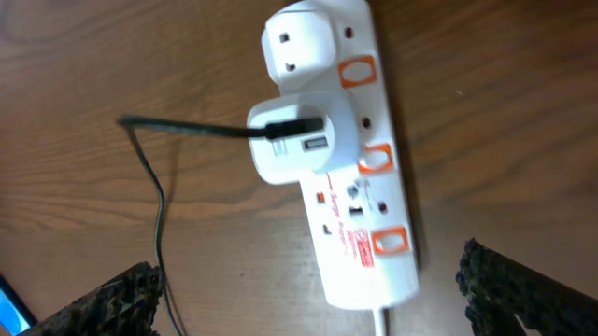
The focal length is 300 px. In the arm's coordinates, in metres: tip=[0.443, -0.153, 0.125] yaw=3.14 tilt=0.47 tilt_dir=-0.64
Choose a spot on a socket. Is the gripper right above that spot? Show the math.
Socket: at (364, 235)
Spot straight below the gripper: (361, 197)
Error right in the picture ≈ 0.004 m
Error up in the picture ≈ -0.026 m
Picture right, in the arm's axes = (cos(yaw), sin(yaw)) = (cos(3.14), sin(3.14)) = (-1.000, 0.002)
Picture up, in the arm's axes = (-sin(yaw), cos(yaw)) = (-0.002, -1.000)
Move = error right × picture right + error up × picture up = 0.004 × (-1.000, 0.002) + (-0.026) × (-0.002, -1.000) = (-0.004, 0.026) m
Target = tip + move = (0.443, -0.153) + (-0.004, 0.026) = (0.439, -0.127) m
Length of the move = √((-0.004)² + 0.026²) = 0.026 m
Lined up (within 0.02 m)? 0.026 ≥ 0.02, so no
